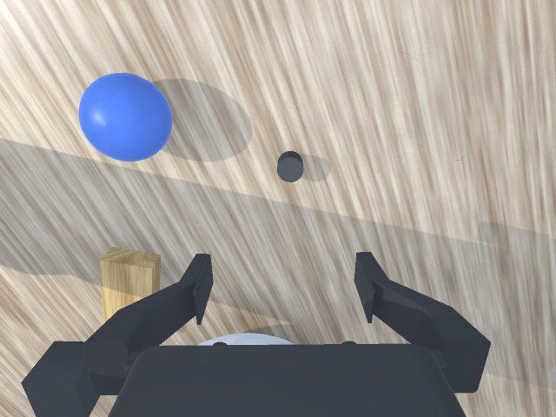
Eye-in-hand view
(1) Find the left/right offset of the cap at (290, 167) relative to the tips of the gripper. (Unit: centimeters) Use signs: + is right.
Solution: 0.6
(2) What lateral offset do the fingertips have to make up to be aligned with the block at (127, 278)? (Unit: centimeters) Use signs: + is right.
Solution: -13.0
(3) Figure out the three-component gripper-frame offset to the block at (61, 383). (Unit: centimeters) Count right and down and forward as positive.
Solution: (-19.7, 18.3, 9.4)
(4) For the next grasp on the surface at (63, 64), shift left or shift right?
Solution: left
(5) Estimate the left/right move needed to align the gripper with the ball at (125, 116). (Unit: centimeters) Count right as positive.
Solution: -9.3
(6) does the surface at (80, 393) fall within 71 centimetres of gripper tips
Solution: yes
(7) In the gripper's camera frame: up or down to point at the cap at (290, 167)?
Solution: up
